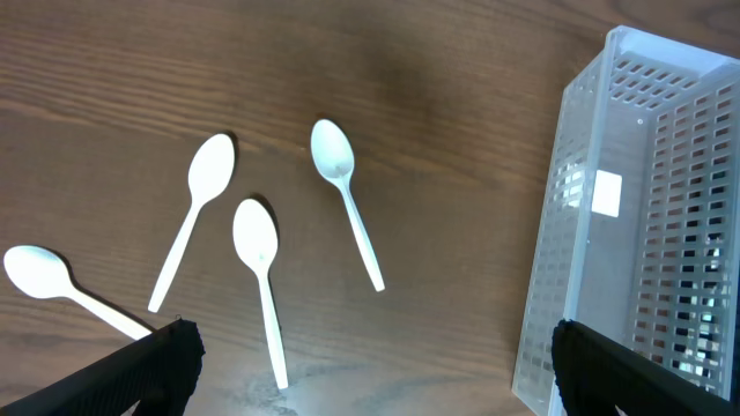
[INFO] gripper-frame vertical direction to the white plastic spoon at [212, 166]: down
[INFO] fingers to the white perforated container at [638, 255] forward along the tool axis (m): 0.247
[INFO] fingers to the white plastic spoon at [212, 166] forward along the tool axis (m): 0.257
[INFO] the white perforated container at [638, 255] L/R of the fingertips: right
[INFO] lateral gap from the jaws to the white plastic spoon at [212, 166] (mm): 149 left
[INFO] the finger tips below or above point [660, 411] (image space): above
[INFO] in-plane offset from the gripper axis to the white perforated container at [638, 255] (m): 0.269 right and 0.135 down
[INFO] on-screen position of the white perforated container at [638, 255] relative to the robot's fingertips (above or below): above
